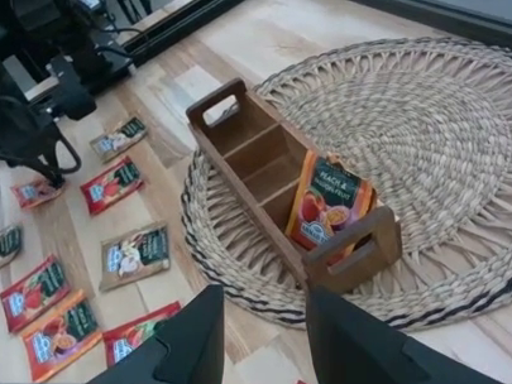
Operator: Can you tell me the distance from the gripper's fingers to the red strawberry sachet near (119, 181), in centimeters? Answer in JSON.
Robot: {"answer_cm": 43.4}
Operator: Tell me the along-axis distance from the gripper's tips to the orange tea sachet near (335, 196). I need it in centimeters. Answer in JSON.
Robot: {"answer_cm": 19.8}
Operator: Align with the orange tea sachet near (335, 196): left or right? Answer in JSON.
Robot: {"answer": "right"}
